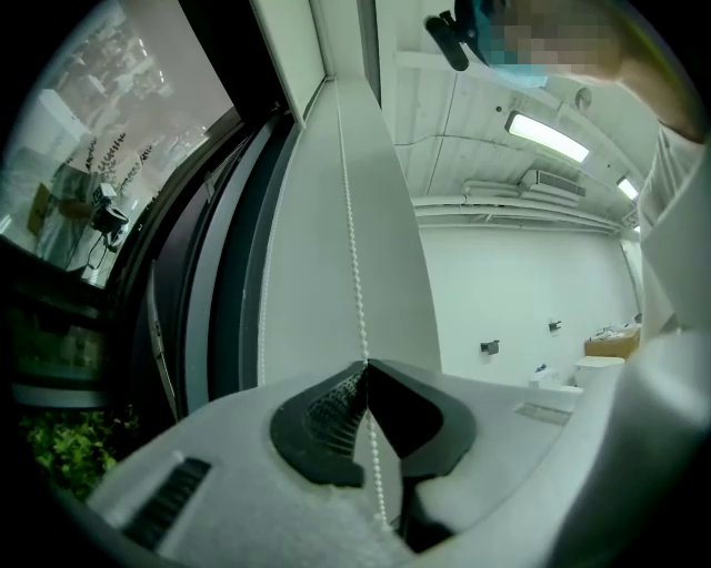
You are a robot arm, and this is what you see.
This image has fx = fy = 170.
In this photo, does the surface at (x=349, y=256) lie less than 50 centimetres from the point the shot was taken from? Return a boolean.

True

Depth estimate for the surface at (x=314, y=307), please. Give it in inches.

That's 8.0 inches.

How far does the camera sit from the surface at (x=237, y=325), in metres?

I'd estimate 0.168 metres.

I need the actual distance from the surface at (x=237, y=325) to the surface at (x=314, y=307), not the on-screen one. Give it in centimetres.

Estimated: 9.6 centimetres.

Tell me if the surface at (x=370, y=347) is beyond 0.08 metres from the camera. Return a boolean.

True

